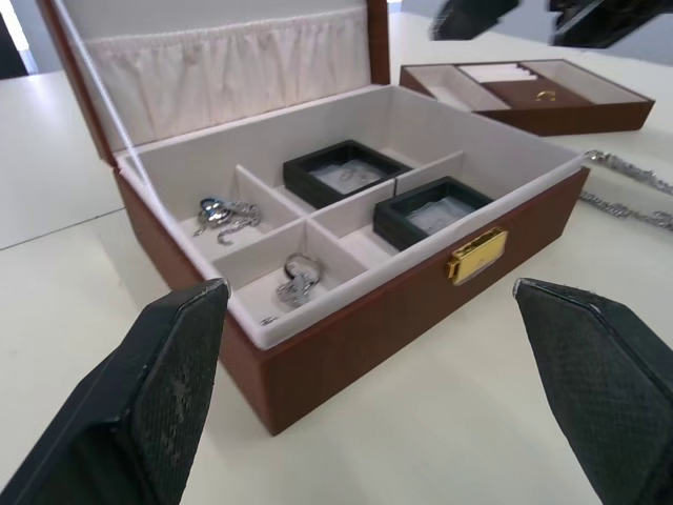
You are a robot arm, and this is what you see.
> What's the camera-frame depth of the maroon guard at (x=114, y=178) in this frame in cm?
The camera can't see the maroon guard from here.
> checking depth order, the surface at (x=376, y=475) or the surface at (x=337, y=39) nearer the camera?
The surface at (x=376, y=475) is nearer the lens.
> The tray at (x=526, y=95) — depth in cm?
I'd say 41.0cm.
